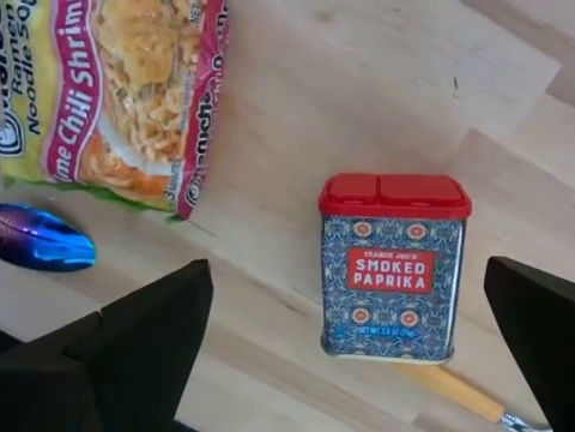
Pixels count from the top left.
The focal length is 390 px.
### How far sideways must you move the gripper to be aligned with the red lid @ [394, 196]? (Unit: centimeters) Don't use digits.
Two centimetres right.

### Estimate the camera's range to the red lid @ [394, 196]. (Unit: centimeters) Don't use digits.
Seventeen centimetres.

